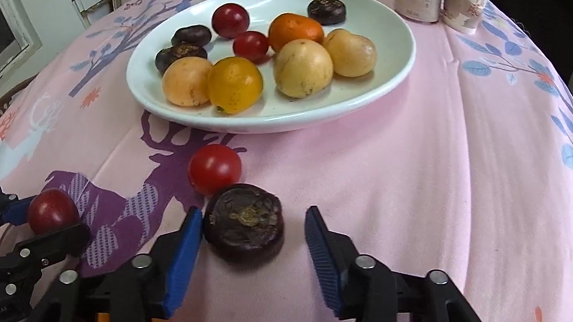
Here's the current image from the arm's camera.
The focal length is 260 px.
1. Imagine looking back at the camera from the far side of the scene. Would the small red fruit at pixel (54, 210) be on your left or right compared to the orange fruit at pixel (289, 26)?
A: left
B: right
B: right
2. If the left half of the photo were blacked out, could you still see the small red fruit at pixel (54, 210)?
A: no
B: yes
A: no
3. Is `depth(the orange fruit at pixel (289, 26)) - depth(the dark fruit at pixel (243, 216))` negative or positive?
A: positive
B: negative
A: positive
